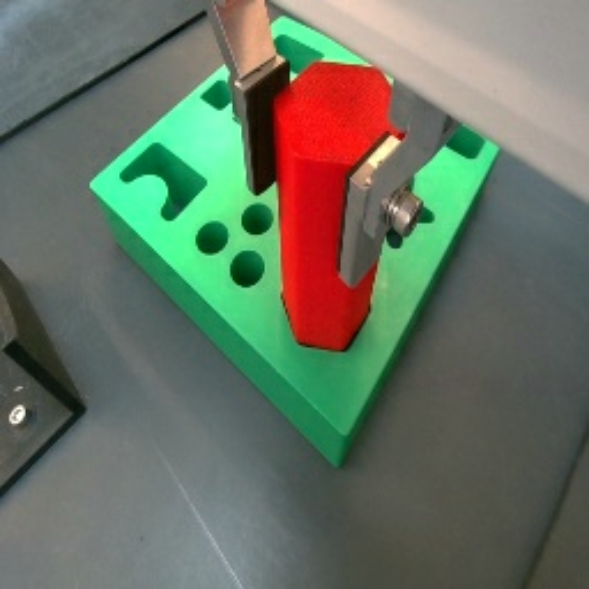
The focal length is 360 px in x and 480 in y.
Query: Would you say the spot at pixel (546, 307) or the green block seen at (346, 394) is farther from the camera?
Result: spot at pixel (546, 307)
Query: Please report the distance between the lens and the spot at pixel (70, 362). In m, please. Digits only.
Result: 0.257
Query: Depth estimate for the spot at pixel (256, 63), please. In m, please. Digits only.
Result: 0.132
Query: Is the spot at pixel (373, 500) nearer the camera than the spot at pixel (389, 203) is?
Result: no
